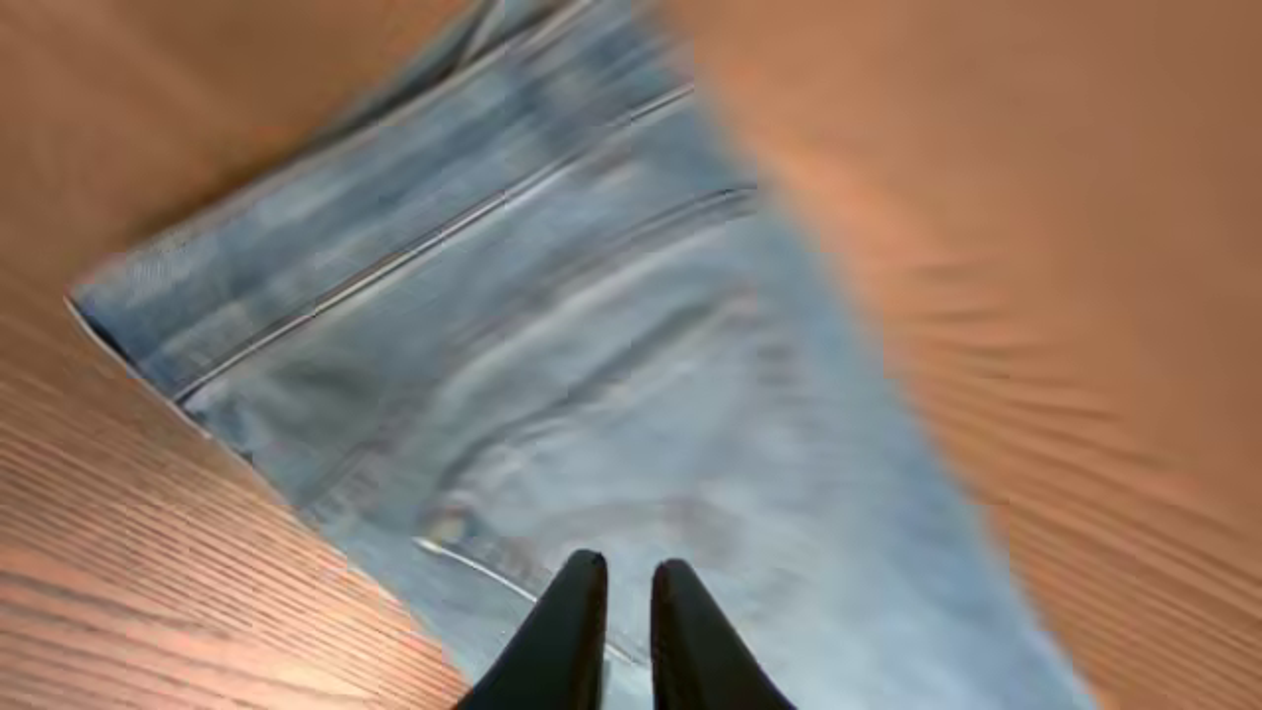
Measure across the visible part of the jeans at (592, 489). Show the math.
Real span ≈ 21.8 cm
Edge pixels: (416, 615), (851, 305)
Span in pixels = √((851 - 416)² + (615 - 305)²) = 534 px
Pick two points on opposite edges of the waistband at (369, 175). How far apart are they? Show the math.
Real span ≈ 4.8 cm
Edge pixels: (339, 127), (417, 252)
Span in pixels = √((417 - 339)² + (252 - 127)²) = 147 px
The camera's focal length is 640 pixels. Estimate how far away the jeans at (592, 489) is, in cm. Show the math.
Depth = focal length · real span / span in pixels = 640 · 21.8 / 534 = 26.1 cm
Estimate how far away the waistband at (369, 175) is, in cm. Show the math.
Depth = focal length · real span / span in pixels = 640 · 4.8 / 147 = 20.9 cm
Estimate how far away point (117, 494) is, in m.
0.215
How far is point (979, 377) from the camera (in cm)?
30.0
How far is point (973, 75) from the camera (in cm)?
27.3
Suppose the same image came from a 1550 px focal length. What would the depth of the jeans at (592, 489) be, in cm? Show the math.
Depth = focal length · real span / span in pixels = 1550 · 21.8 / 534 = 63.3 cm
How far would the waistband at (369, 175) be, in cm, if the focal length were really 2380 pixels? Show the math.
Depth = focal length · real span / span in pixels = 2380 · 4.8 / 147 = 77.7 cm
